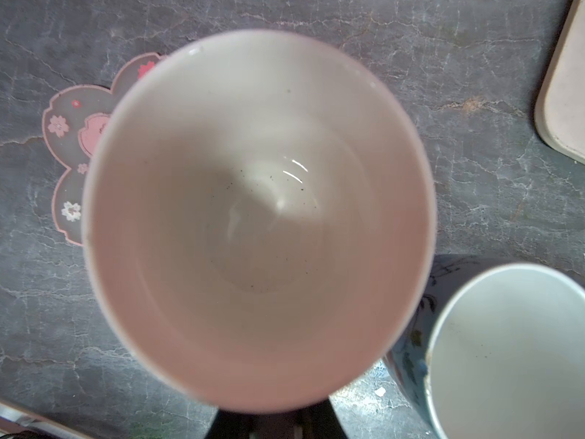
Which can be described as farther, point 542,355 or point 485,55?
point 485,55

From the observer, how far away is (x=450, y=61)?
23.0cm

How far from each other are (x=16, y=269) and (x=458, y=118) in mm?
384

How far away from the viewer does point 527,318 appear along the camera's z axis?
0.137 meters

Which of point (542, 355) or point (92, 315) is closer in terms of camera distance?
point (542, 355)

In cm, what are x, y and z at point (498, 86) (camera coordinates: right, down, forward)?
(18.4, -11.2, 23.5)

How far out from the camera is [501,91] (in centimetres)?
23.6

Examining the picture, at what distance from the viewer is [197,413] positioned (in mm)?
194

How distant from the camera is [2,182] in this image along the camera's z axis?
176 millimetres

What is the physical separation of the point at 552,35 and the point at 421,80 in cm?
13.2

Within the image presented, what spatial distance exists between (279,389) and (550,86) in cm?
32.8

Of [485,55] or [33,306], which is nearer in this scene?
[33,306]

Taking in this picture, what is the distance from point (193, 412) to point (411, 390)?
0.565ft

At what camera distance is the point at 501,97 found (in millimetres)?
236

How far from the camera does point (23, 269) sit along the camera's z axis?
7.00 inches

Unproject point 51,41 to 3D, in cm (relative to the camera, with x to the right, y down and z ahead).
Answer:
(-19.5, -13.4, 18.4)

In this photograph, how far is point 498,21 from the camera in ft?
0.776

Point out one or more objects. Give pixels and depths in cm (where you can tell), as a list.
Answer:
- pink flower coaster (77, 125): 18.3 cm
- pale cup (260, 212)
